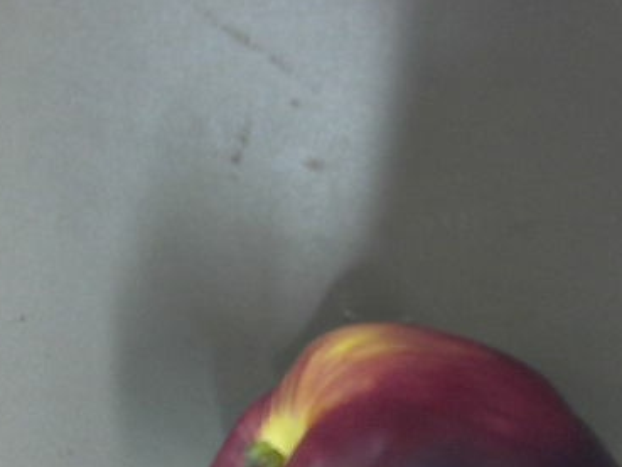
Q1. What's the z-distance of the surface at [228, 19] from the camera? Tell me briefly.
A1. The surface at [228, 19] sits about 5.6 inches away.

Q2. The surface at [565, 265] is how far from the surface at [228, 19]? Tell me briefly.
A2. I get 3.1 inches.

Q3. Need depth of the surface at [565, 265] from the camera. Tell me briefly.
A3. Estimated at 5.9 inches.

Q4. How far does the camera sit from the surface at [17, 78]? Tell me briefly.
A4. The depth is 5.9 inches.

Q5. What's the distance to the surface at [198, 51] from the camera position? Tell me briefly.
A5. Estimated at 5.7 inches.

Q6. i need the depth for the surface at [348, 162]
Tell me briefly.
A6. About 5.8 inches.

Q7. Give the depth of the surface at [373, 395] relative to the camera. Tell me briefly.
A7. The surface at [373, 395] sits about 5.2 inches away.

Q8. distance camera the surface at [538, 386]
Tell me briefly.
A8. Estimated at 5.7 inches.

